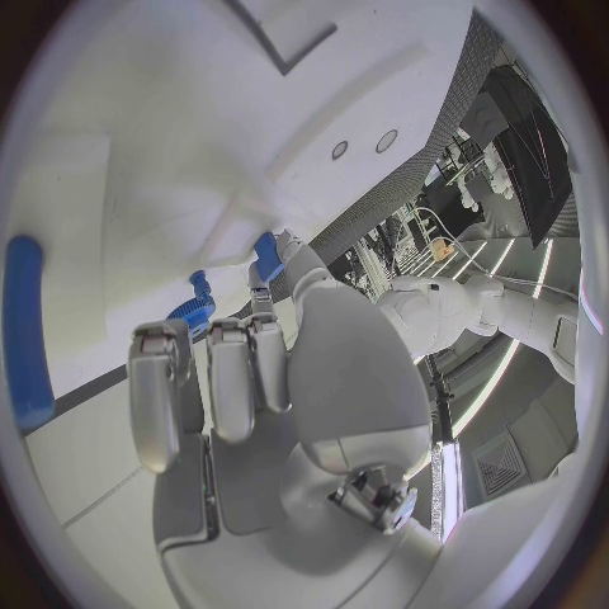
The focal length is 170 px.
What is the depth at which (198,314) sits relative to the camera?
16.6 centimetres

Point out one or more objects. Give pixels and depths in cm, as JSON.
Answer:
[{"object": "blue gear", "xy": [193, 308], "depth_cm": 15.5}]

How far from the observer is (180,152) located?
0.046 metres

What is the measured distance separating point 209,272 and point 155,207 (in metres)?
0.087

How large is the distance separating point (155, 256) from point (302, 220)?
0.128m

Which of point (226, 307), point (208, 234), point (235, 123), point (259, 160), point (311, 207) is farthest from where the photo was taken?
point (226, 307)

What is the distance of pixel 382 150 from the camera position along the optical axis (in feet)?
0.381

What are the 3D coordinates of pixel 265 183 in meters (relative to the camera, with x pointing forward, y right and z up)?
(0.091, -0.019, 0.058)

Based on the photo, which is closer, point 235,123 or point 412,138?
point 235,123

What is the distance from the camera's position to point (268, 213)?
4.67 inches

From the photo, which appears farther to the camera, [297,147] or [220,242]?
[220,242]

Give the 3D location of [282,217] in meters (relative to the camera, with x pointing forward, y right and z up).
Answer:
(0.135, -0.013, 0.058)

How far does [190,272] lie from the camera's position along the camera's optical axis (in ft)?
0.388

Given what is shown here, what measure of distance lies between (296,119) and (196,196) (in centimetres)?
5.6

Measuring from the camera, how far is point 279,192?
0.345 feet

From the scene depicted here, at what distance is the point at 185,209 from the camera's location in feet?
0.229

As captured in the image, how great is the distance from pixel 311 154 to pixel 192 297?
149 mm

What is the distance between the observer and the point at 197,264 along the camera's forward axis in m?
0.116
